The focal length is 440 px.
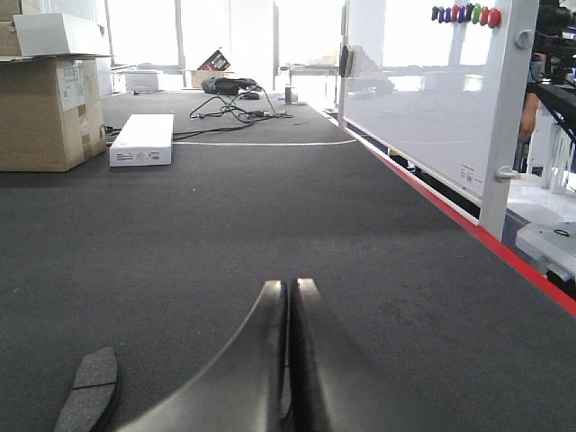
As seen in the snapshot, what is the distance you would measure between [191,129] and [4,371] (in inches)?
53.39

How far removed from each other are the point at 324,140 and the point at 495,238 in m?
0.83

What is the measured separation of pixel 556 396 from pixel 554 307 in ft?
0.52

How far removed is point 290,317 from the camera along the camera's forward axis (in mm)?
108

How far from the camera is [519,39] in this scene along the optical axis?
25.34 inches

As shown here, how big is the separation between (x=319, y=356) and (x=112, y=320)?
435mm

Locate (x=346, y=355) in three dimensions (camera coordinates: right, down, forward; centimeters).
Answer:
(1.1, 2.9, 8.5)

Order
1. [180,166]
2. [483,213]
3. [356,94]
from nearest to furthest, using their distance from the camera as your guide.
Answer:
[483,213] < [180,166] < [356,94]

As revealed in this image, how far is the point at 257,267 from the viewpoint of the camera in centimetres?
58.2

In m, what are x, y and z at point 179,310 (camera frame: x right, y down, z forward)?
(-0.118, 0.118, 0.484)

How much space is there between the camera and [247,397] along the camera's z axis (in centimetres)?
6.9

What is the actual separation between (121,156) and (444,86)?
74.6 cm

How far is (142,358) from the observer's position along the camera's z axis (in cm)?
40.8

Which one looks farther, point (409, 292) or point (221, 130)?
point (221, 130)

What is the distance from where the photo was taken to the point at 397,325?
46.2 centimetres

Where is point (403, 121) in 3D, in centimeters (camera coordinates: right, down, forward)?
(29.8, -20.9, 115.3)

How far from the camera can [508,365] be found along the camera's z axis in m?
0.40

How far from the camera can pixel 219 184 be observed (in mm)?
959

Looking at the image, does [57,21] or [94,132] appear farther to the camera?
[94,132]

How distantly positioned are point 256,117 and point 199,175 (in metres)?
1.02

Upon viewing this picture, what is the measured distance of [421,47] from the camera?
102.0 centimetres

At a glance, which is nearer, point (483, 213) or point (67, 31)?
point (483, 213)

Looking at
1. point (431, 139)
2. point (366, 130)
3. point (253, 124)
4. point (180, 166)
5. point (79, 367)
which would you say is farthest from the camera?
point (253, 124)
